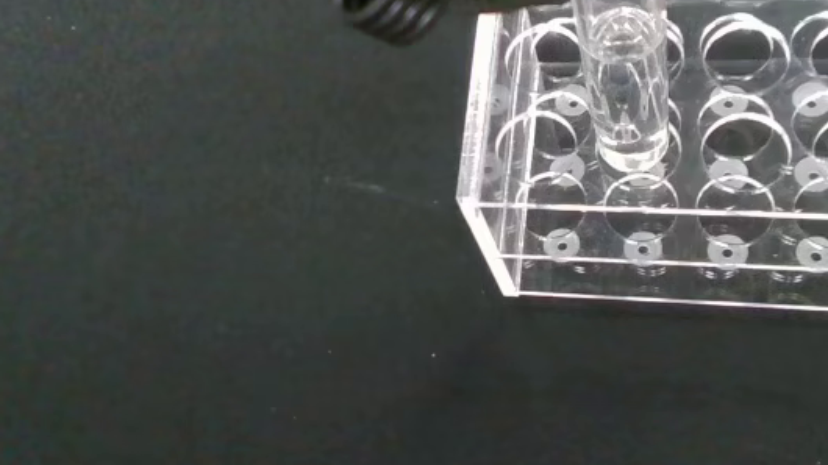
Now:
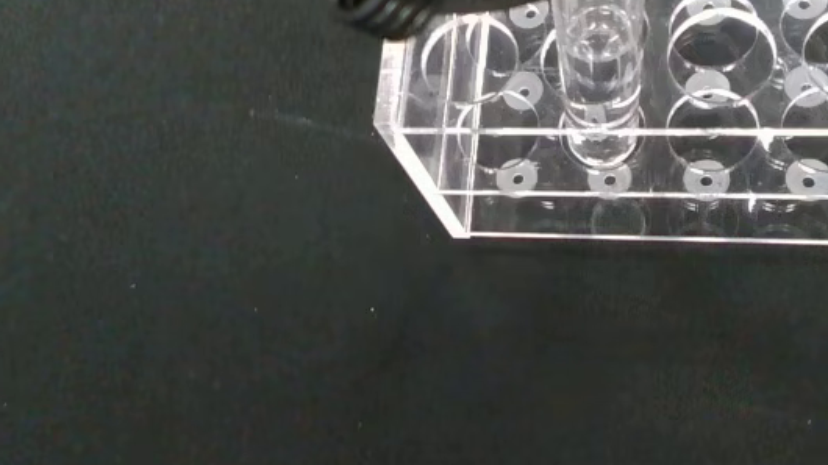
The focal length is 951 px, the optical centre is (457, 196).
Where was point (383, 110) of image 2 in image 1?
[464, 186]
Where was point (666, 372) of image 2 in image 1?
[693, 417]
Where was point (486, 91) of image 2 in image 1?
[538, 170]
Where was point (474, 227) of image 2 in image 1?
[522, 286]
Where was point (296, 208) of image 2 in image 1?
[366, 264]
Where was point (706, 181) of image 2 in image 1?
[728, 253]
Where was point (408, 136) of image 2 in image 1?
[482, 209]
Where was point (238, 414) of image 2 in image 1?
[313, 445]
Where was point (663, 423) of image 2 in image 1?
[690, 462]
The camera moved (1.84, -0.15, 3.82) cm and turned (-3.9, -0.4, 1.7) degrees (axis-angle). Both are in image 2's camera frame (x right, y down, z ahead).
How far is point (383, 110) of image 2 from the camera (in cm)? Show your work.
Same point in image 1: (464, 186)
Lens distortion: small
Without the rotation = (464, 186) rotated by (3.9, 0.4, -1.7) degrees = (469, 121)
Parallax in x = 469 − 383 = 86 px
Pixels from centre = 469 − 457 = 12 px
Depth = (focal length × move right − pixels from centre × move ahead) / parallax = (951 × 1.84 − 12 × 3.82) / 86 = (1749.84 − 45.84) / 86 = 1704 / 86 = 19.8 cm
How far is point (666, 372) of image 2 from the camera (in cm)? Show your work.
Same point in image 1: (693, 417)
Lens distortion: small
Without the rotation = (693, 417) rotated by (3.9, 0.4, -1.7) degrees = (702, 343)
Parallax in x = 702 − 666 = 36 px
Pixels from centre = 702 − 457 = 245 px
Depth = (focal length × move right − pixels from centre × move ahead) / parallax = (951 × 1.84 − 245 × 3.82) / 36 = (1749.84 − 935.9) / 36 = 813.94 / 36 = 22.6 cm
